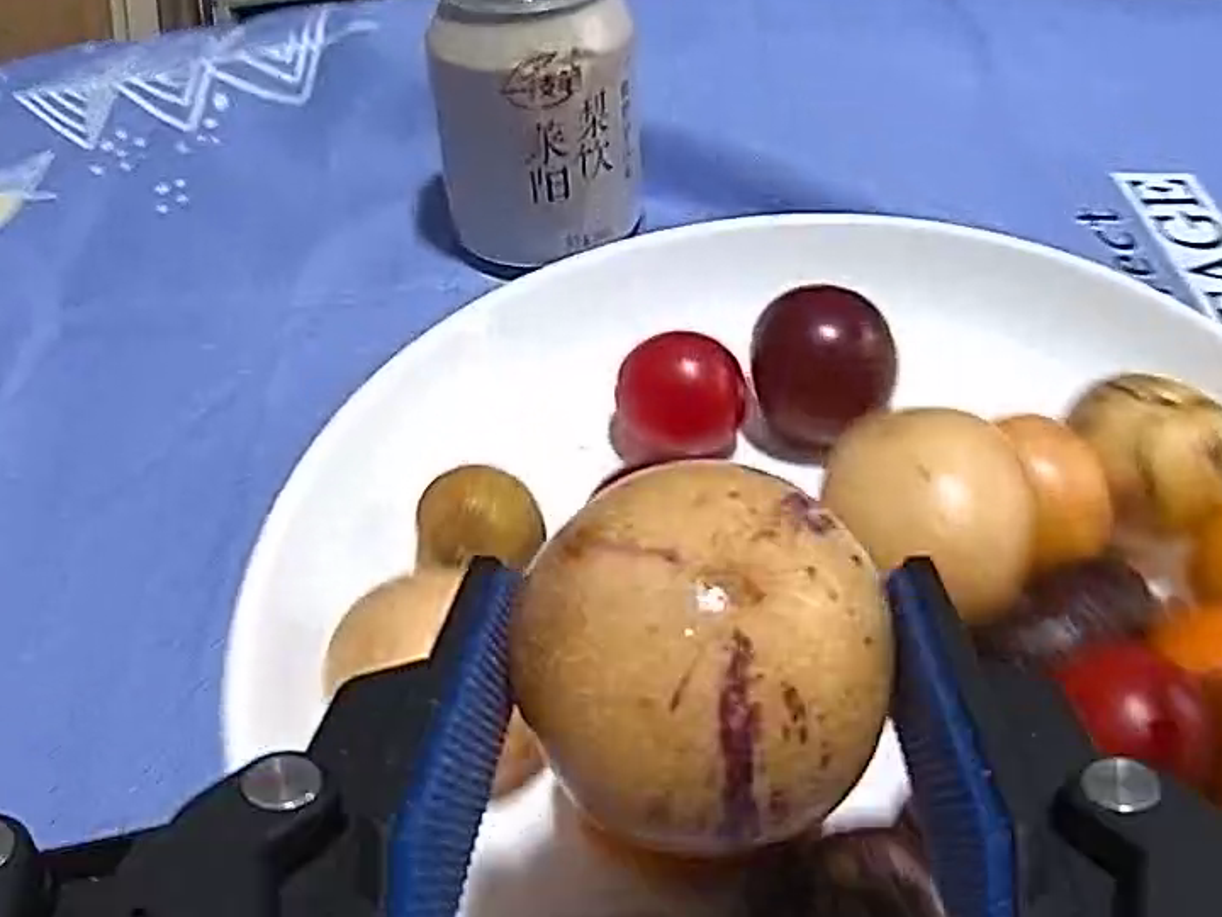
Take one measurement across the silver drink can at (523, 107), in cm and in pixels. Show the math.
Actual size: about 5.9 cm
Edge pixels: (439, 118), (632, 93)
Size in the image = sqrt((632 - 439)^2 + (118 - 93)^2) = 195 px
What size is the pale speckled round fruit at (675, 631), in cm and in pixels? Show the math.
Actual size: about 4.1 cm
Edge pixels: (567, 523), (841, 797)
Size in the image = sqrt((841 - 567)^2 + (797 - 523)^2) = 387 px
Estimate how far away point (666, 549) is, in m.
0.10
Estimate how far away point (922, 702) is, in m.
0.10
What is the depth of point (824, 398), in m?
0.25
